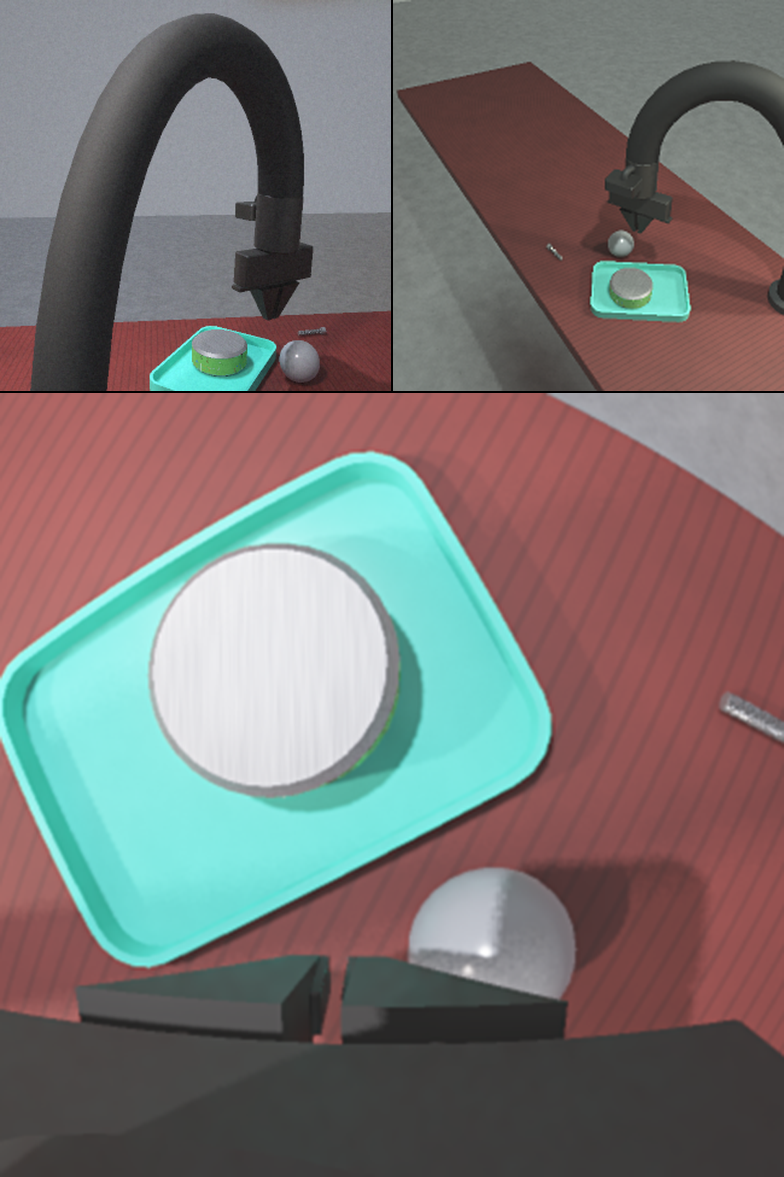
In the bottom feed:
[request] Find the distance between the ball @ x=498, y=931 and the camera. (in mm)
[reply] 176 millimetres
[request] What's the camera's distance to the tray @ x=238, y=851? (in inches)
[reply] 9 inches
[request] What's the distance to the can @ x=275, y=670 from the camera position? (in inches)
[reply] 7 inches
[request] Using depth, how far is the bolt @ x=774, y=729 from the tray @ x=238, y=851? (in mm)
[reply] 217 millimetres
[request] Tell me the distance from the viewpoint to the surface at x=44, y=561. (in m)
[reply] 0.23 metres
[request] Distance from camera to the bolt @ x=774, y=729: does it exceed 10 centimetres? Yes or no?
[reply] yes
